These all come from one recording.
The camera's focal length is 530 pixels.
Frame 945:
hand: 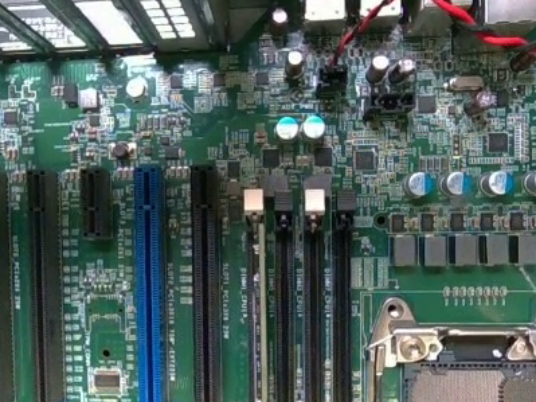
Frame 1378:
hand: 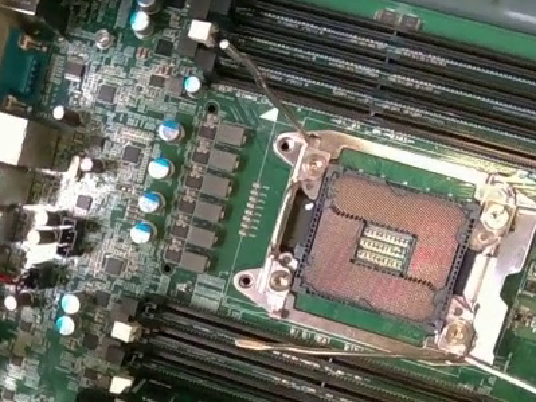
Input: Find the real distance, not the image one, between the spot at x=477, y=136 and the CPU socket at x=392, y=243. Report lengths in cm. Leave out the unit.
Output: 5.0
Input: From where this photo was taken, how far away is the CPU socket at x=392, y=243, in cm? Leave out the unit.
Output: 20.8
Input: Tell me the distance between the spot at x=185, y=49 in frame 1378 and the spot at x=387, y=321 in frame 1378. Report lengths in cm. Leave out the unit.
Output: 13.2
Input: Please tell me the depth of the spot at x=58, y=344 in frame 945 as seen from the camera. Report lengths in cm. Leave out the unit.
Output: 19.2
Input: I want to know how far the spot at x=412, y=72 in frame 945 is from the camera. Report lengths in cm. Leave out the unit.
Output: 18.6
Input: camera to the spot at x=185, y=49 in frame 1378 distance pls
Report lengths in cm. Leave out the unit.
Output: 20.7
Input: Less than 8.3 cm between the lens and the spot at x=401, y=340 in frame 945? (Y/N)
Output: N
